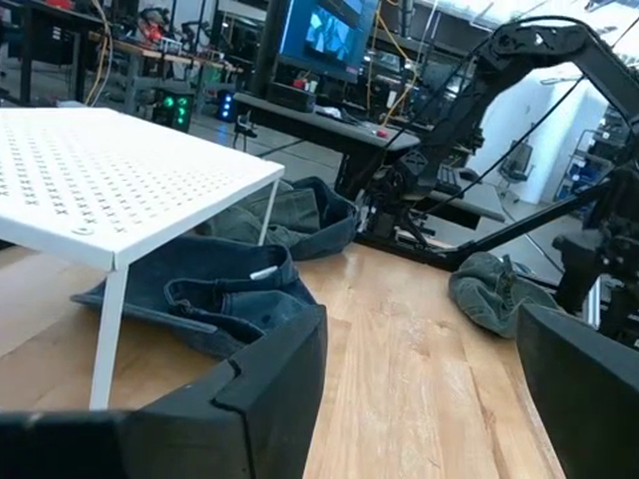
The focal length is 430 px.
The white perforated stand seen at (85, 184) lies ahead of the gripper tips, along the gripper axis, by 18.1cm.
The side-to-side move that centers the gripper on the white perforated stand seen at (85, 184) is 20.5cm to the left.
